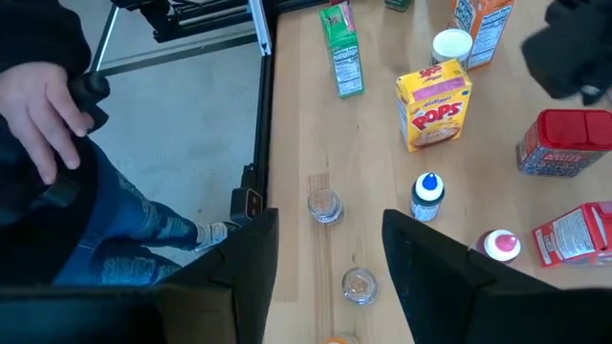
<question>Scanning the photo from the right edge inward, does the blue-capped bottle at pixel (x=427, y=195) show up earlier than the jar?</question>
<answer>No.</answer>
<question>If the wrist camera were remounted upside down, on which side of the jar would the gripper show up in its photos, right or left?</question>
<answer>Right.</answer>
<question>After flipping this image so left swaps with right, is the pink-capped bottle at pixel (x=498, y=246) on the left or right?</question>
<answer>Left.</answer>
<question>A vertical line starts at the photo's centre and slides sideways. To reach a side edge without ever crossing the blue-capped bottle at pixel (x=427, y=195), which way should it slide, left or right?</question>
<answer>Left.</answer>
